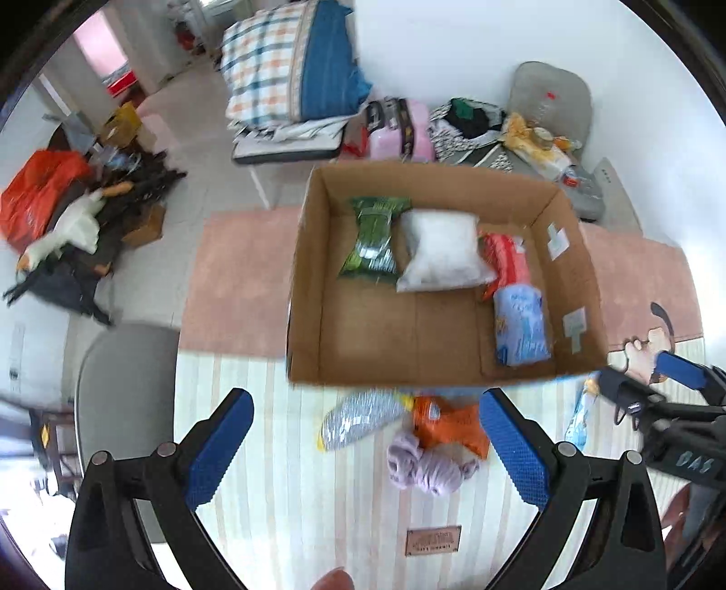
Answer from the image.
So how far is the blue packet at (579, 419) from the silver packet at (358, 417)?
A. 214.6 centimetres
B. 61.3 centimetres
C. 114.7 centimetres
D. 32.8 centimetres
D

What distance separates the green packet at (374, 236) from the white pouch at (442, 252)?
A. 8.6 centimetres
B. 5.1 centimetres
A

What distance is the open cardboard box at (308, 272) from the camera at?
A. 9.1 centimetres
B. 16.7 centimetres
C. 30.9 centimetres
C

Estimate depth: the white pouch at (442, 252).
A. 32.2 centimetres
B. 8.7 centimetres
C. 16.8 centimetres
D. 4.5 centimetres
A

